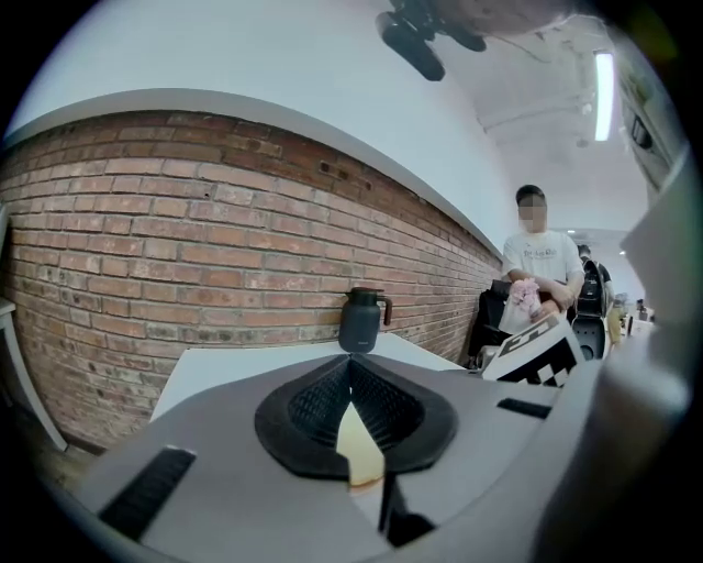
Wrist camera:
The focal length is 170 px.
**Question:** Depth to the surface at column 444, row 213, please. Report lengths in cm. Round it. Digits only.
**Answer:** 92

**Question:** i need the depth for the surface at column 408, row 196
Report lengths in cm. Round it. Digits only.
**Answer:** 73

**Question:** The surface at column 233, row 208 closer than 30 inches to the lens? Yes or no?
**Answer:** yes

